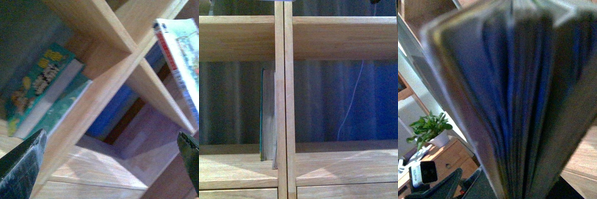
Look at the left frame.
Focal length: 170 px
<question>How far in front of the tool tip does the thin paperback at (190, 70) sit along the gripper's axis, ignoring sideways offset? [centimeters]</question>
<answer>Still 12.3 cm.</answer>
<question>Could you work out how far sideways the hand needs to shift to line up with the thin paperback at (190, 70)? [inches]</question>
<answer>4.3 in right.</answer>
